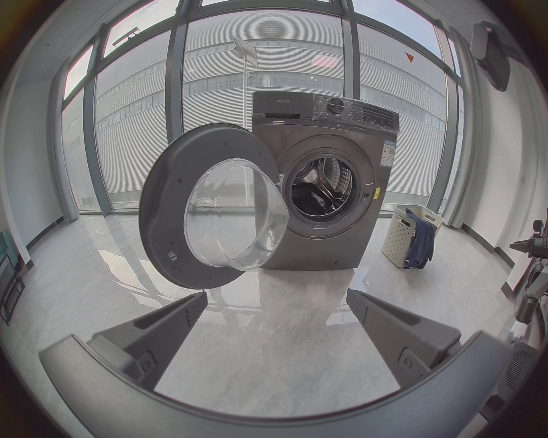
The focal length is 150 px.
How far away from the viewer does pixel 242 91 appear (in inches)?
38.08

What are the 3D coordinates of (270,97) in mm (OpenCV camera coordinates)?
(-11, -414, 419)

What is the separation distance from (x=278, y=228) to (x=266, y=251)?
0.078 meters

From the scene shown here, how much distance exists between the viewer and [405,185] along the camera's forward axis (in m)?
1.333

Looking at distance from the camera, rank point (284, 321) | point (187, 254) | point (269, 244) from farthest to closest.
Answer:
point (284, 321) → point (269, 244) → point (187, 254)

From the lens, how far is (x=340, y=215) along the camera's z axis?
0.641m

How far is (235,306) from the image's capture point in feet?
1.991

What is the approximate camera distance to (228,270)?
414mm

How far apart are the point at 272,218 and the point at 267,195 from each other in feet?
0.239

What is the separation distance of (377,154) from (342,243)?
44.4 cm

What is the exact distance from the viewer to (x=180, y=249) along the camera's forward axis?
10.85 inches

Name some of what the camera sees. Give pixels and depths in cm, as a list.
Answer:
- basket (399, 242): 75.7 cm

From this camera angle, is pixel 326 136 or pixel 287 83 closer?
pixel 326 136

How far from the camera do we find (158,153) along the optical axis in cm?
112.5

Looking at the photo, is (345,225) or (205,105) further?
(205,105)

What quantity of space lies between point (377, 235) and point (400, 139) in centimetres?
103.1

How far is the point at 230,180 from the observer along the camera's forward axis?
1.093 feet

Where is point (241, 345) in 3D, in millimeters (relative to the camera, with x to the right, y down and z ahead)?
(-122, 487, 453)
